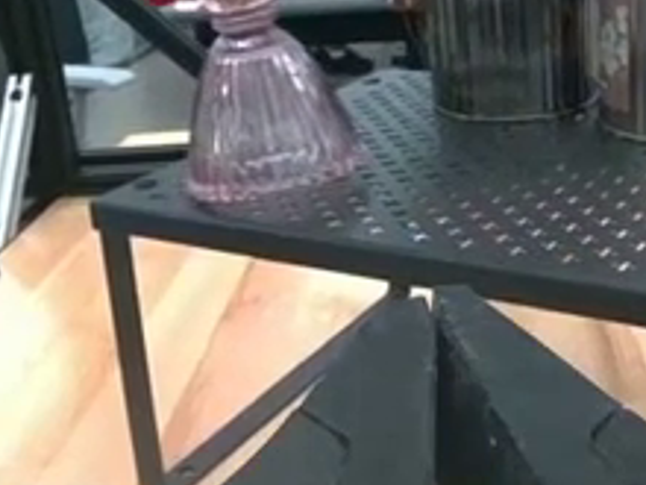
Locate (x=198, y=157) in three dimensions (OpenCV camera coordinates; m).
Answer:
(-0.046, -0.032, 0.351)

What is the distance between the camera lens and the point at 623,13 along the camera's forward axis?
354 mm

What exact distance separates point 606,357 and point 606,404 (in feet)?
1.408

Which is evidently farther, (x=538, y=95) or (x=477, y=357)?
(x=538, y=95)

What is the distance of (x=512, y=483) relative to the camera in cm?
7.2

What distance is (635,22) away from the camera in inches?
13.78

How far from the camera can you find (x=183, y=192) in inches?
14.24

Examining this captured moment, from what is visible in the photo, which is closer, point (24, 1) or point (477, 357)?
point (477, 357)

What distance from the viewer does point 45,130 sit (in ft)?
2.621

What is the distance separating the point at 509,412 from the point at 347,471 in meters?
0.017

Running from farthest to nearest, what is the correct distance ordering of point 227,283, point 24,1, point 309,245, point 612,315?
point 24,1 → point 227,283 → point 309,245 → point 612,315

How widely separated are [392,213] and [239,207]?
55 millimetres

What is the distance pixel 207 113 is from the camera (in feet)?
1.128

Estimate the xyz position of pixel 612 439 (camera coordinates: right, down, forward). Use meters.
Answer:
(0.021, 0.014, 0.070)

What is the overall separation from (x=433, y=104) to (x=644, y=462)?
1.280 ft

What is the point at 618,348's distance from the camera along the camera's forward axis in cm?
49.3

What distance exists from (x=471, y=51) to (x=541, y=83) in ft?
0.108

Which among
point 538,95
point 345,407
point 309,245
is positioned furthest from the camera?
point 538,95

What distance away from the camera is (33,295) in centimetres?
63.5

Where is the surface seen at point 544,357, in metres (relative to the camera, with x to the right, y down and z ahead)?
(0.020, 0.010, 0.086)

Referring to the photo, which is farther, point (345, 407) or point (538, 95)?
point (538, 95)

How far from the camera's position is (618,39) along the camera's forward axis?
1.181 ft

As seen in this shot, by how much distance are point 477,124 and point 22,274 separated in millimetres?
387
